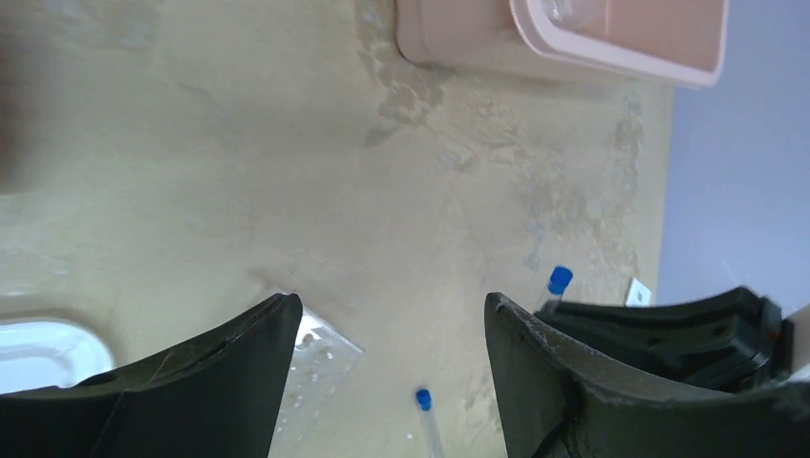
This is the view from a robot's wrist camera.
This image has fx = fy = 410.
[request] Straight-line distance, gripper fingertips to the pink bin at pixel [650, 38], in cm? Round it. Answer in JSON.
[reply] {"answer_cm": 42}
